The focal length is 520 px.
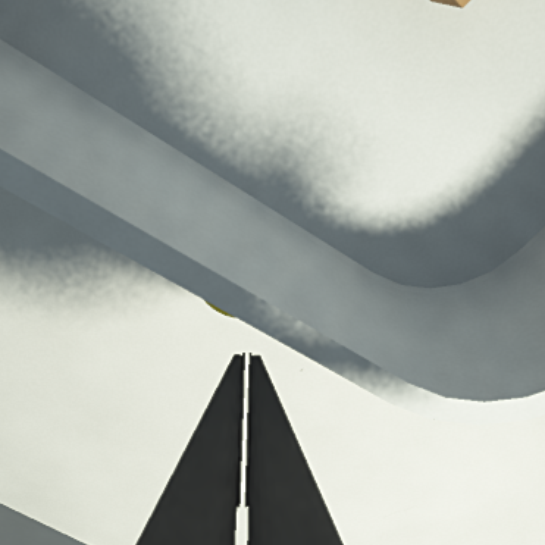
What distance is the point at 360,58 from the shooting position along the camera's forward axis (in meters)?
0.111

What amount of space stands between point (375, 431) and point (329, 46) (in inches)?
4.75

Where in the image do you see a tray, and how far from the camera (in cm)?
(293, 91), 11.5 cm

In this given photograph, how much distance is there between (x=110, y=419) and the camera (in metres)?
0.173

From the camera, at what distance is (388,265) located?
13.7 centimetres

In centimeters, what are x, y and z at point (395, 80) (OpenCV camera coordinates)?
(2.7, -4.3, 11.3)

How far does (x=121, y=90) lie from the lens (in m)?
0.115

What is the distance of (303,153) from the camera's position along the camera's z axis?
0.122m

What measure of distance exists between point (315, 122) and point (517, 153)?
48 mm

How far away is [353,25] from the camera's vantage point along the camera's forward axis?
4.23 inches

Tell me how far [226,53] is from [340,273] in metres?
0.056

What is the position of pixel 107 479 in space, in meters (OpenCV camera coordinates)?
(-0.059, 0.074, 0.188)

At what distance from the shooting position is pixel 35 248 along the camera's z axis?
0.140 meters

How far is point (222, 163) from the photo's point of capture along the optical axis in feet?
0.405
